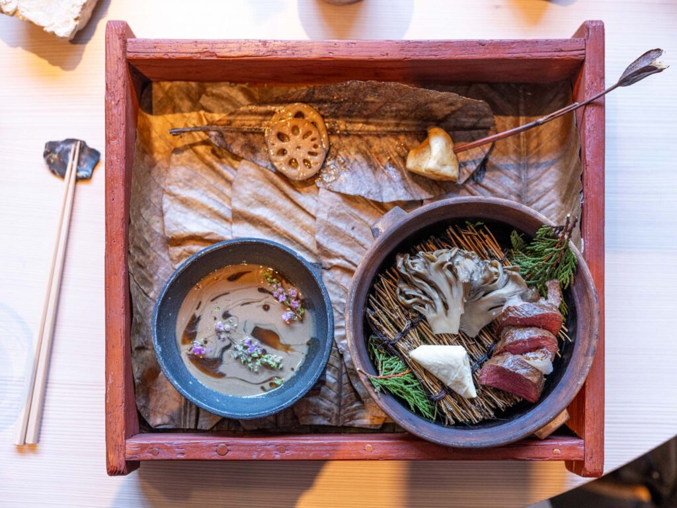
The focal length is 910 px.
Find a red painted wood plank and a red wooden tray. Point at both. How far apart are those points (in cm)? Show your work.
Red painted wood plank: pixel (594, 241), depth ≈ 66.3 cm
Red wooden tray: pixel (339, 68), depth ≈ 69.0 cm
Offset in the image plane ≈ 22.6 cm
Depth offset = 69.0 − 66.3 = 2.7 cm
Straight-line distance = √(offset in the image plane² + depth offset²) = √(22.6² + 2.7²) = 22.8 cm
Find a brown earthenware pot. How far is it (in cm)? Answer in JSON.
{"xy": [502, 225], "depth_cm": 67.4}
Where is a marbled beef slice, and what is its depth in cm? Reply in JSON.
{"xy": [531, 317], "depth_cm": 64.0}
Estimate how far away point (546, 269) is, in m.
0.657
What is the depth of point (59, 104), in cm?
74.3
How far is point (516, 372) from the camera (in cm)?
63.3
